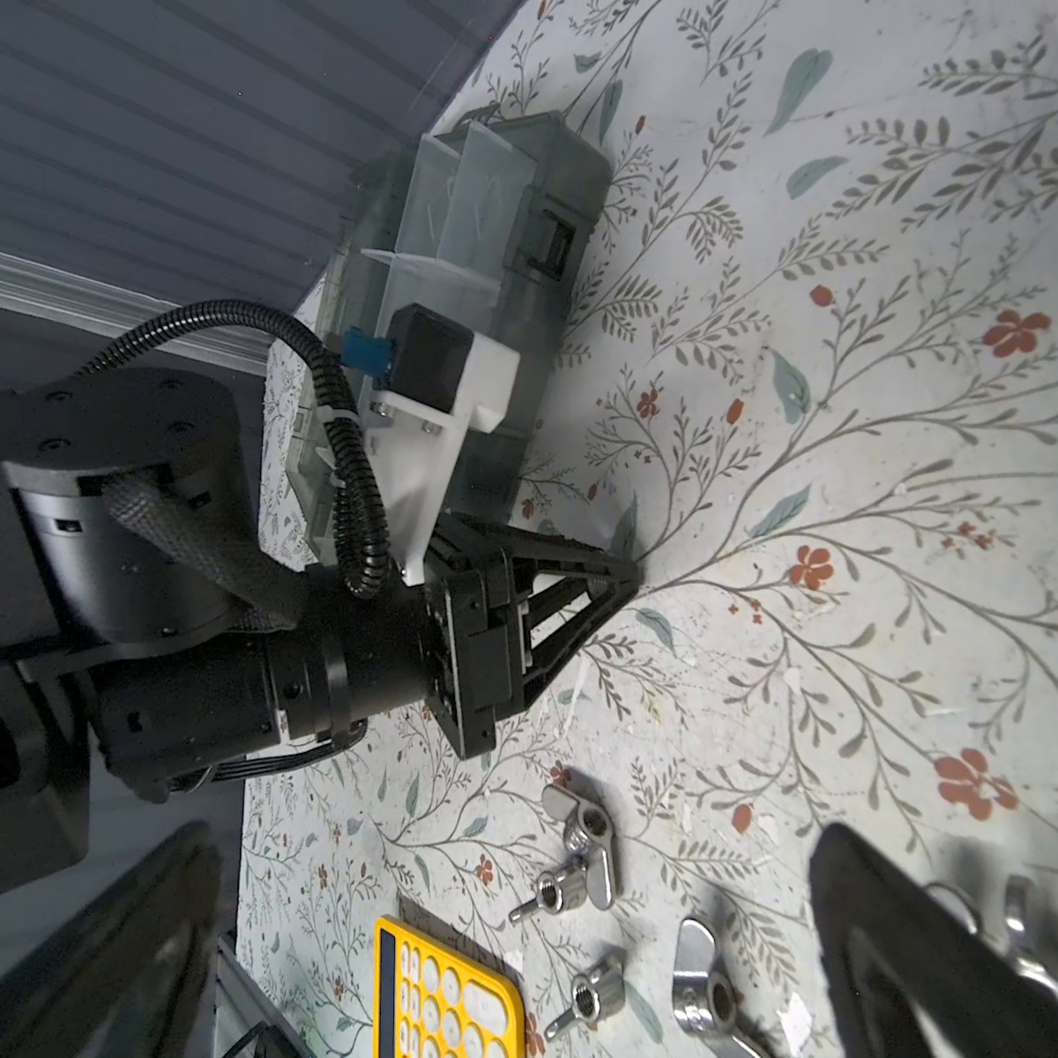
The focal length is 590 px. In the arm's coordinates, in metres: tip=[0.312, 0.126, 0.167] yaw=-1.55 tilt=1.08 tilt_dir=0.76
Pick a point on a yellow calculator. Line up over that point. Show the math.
Yellow calculator: pixel (450, 1011)
Where the gripper would land: (509, 854)
Gap right in the picture ≈ -0.242 m
Gap up in the picture ≈ -0.147 m
Picture right, in the arm's axes = (cos(yaw), sin(yaw)) = (cos(-1.55), sin(-1.55)) = (0.021, -1.000)
Picture up, in the arm's axes = (-sin(yaw), cos(yaw)) = (1.000, 0.021)
Move = gap right × picture right + gap up × picture up = -0.242 × (0.021, -1.000) + (-0.147) × (1.000, 0.021) = (-0.152, 0.239) m
New position = tip + move = (0.312, 0.126) + (-0.152, 0.239) = (0.160, 0.365) m
Length of the move = √((-0.152)² + 0.239²) = 0.283 m
Lined up before moving (within 0.02 m)? 0.283 ≥ 0.02, so no
